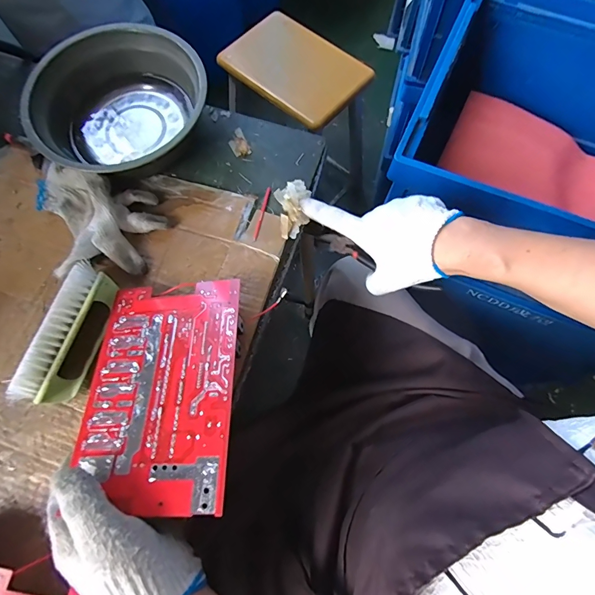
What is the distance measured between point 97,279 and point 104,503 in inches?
7.80

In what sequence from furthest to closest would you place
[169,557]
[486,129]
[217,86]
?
[217,86] → [486,129] → [169,557]

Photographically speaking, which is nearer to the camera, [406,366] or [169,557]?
[169,557]

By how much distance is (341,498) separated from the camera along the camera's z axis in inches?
18.58

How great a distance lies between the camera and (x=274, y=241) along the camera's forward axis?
420mm

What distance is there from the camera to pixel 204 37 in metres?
1.10

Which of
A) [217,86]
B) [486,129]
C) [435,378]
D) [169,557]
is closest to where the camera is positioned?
[169,557]

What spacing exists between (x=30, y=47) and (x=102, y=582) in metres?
0.96

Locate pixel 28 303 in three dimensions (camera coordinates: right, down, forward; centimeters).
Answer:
(-28.0, 0.6, 40.5)

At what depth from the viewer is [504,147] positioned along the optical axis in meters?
0.64

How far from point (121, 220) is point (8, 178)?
16.2 centimetres

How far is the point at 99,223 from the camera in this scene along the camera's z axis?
1.282 ft

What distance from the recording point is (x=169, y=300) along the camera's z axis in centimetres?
37.6

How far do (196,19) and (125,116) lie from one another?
0.83 meters

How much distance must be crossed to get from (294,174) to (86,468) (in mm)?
351

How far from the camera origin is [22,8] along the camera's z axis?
73.3 centimetres

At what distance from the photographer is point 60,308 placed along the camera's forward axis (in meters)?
0.35

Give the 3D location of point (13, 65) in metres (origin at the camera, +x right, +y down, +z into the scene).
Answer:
(-0.365, -0.298, 0.501)

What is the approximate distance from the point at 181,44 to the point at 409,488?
1.593 feet

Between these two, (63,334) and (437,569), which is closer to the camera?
(437,569)

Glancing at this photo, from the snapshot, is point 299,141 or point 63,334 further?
point 299,141

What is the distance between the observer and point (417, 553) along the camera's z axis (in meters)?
0.22

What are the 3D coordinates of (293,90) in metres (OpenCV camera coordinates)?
(-0.008, -0.443, 0.832)
